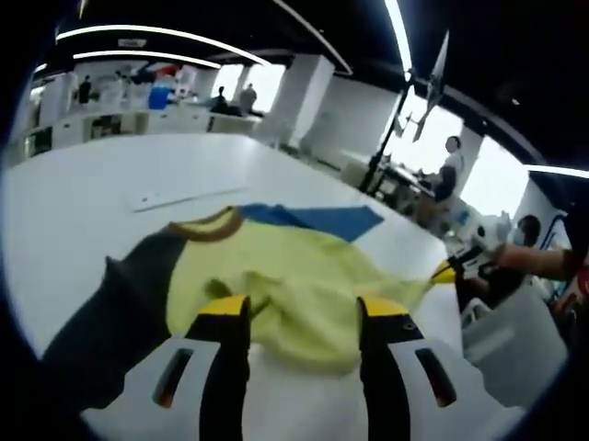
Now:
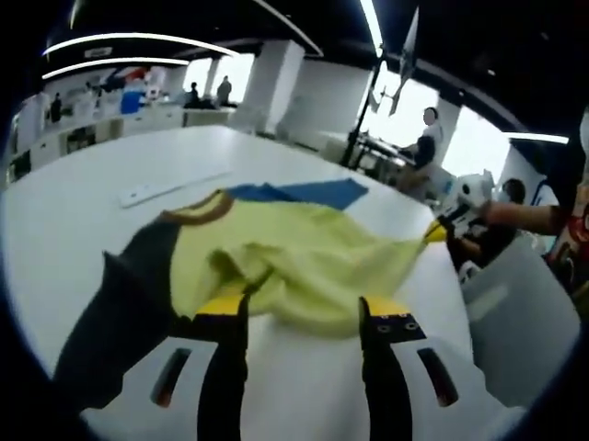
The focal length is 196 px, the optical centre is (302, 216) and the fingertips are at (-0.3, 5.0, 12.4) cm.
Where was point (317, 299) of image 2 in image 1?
[313, 338]
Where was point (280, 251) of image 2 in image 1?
[280, 284]
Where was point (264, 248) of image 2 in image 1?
[264, 279]
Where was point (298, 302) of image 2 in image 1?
[293, 340]
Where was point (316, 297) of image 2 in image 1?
[312, 336]
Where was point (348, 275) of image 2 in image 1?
[348, 313]
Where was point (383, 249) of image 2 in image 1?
[389, 287]
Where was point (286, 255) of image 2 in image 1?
[286, 289]
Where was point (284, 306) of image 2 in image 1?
[278, 340]
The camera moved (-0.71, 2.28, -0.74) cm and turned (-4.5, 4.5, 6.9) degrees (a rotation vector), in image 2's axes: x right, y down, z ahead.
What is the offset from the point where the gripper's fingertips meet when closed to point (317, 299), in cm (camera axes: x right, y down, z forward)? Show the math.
Match in image 1: (313, 338)
Lens distortion: too large to triangulate
Depth ≈ 19.0 cm
Right of the camera ≈ 1.6 cm
Down from the camera ≈ 8.6 cm
Offset = (right, down, depth) - fingertips = (1.6, 8.6, 19.0) - (-0.3, 5.0, 12.4) = (1.9, 3.6, 6.6) cm
Between the fingers? no
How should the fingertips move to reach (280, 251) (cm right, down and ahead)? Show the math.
Match in image 1: (280, 284)
Lens distortion: too large to triangulate
Depth ≈ 21.4 cm
Right of the camera = (x - centre x) × depth / focal length = (280 - 302) × 21.4 / 196 = -2.4 cm
Down from the camera = (y - centre y) × depth / focal length = (251 - 216) × 21.4 / 196 = 3.8 cm
Offset = (right, down, depth) - fingertips = (-2.4, 3.8, 21.4) - (-0.3, 5.0, 12.4) = (-2.1, -1.2, 9.0) cm
Between the fingers? no
